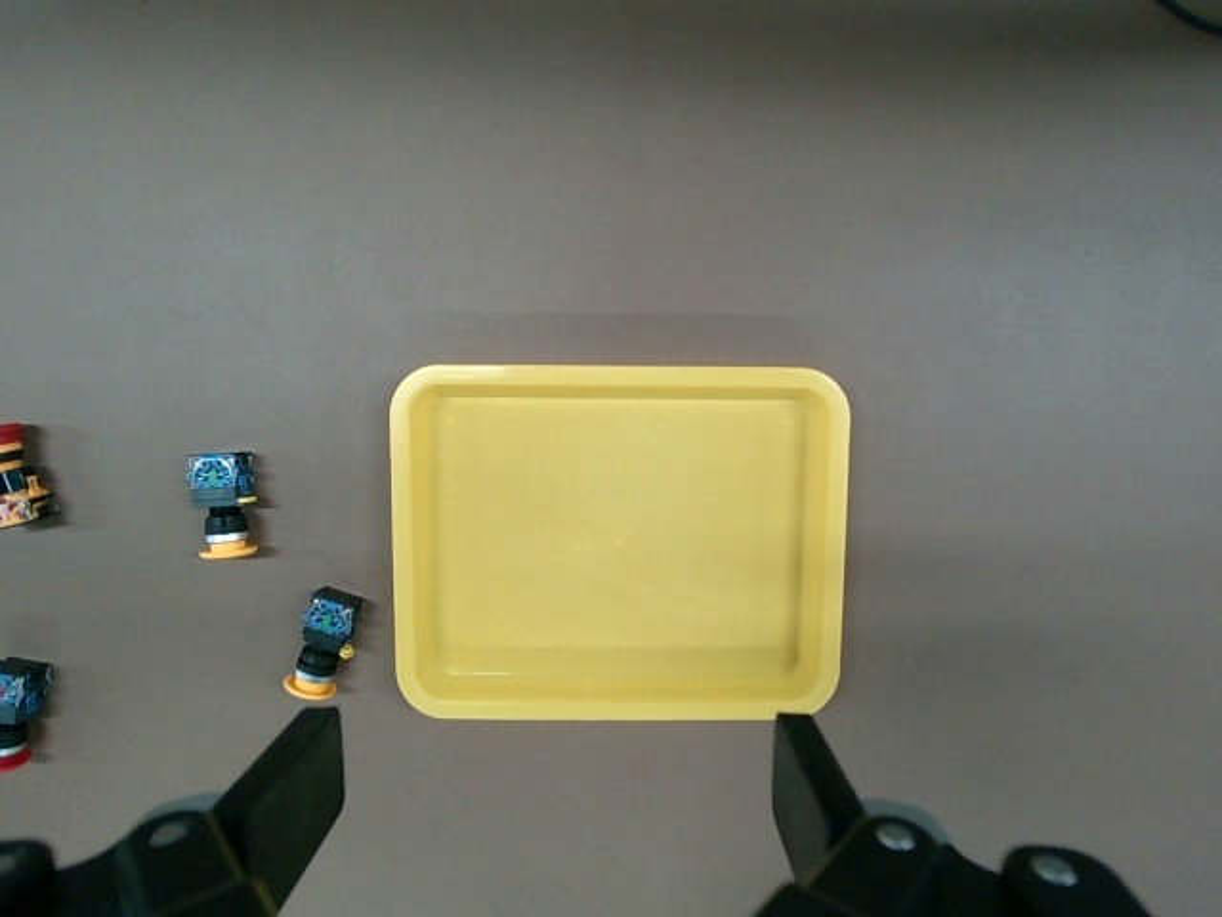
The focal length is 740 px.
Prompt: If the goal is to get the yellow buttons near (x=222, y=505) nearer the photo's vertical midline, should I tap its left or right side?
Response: left

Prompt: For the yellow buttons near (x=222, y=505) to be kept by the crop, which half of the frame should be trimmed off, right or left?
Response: right

